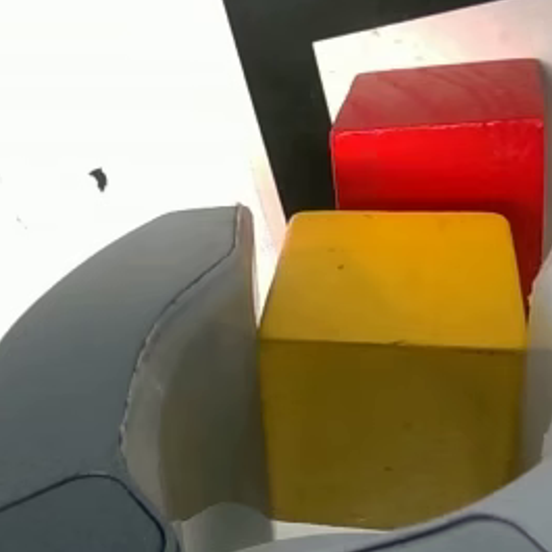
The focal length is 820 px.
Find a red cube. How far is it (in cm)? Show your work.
Location: (440, 157)
Edges: (334, 177), (546, 177)
Apparent span = 546 - 334 = 212 px
True span ≈ 4.0 cm
Distance = focal length * true span / apparent span = 820 * 4.0 / 212 = 15.5 cm
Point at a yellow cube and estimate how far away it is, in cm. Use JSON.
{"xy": [390, 355], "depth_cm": 11.7}
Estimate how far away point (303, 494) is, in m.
0.132
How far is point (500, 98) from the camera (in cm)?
16.0
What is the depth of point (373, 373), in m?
0.119
